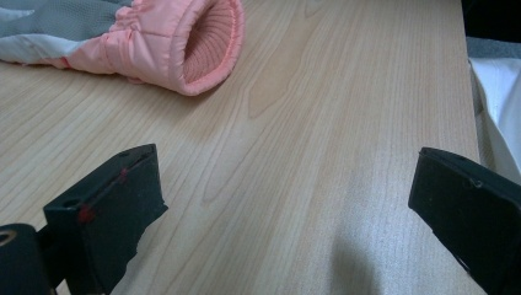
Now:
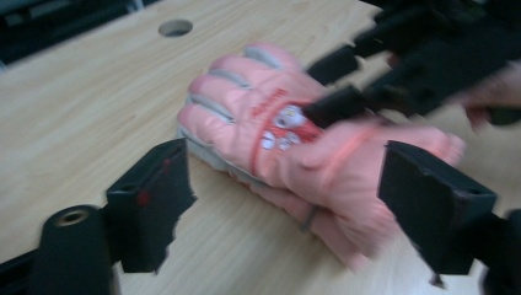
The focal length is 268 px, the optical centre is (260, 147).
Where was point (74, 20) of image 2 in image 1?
out of view
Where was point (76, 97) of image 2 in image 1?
out of view
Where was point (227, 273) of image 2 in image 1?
[44, 152]
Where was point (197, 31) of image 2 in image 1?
out of view
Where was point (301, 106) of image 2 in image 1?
moved
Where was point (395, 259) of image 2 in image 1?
[250, 92]
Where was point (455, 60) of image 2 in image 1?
out of view
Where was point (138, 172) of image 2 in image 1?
on the gripper
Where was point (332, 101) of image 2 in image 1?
moved
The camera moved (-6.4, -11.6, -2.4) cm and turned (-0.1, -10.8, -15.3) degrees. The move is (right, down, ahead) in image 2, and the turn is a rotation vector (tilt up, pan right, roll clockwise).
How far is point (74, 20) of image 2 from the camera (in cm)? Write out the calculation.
Same point in image 1: out of view, so can't triangulate
Estimated depth ≈ 154.6 cm
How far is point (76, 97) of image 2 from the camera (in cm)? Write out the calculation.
Same point in image 1: out of view, so can't triangulate
Estimated depth ≈ 30.1 cm
